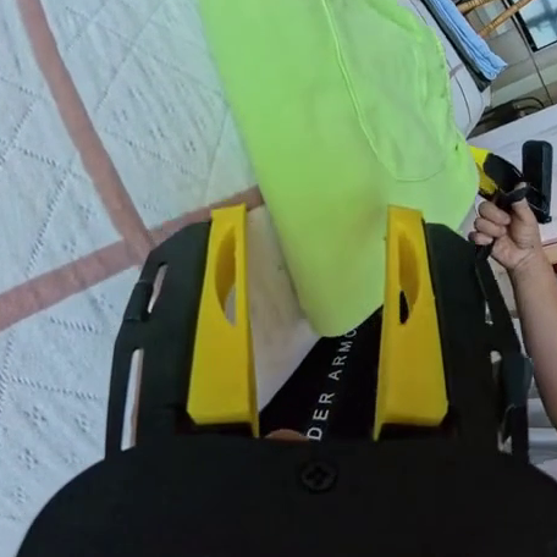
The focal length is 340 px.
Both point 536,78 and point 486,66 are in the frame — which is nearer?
point 486,66

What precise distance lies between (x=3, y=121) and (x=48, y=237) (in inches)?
2.59

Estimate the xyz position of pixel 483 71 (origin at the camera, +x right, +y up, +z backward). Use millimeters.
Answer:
(665, 644, -841)

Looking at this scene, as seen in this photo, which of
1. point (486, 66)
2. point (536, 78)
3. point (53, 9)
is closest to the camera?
point (53, 9)

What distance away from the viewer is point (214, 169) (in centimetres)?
21.8

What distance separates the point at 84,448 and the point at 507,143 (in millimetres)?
3345

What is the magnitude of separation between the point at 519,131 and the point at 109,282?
326.6 centimetres

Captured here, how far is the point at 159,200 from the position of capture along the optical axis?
0.19m

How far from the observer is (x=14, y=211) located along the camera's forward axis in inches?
5.37

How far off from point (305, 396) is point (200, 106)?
33.9cm

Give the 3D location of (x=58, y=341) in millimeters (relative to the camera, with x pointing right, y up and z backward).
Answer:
(-108, -35, -150)

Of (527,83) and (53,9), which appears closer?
(53,9)

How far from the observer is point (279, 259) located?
25.1cm

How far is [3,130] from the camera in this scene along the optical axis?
0.13 metres

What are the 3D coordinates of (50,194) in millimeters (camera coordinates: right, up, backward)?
(-117, 37, -150)

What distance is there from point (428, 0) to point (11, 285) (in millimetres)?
1208

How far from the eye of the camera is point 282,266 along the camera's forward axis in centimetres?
25.4

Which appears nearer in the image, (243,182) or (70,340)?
(70,340)

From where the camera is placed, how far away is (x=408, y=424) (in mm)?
67

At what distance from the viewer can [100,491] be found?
0.170 ft

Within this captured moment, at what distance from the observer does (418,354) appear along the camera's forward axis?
7.5 centimetres

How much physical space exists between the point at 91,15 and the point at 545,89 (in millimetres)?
5257

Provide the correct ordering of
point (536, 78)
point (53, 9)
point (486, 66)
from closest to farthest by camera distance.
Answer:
point (53, 9) < point (486, 66) < point (536, 78)
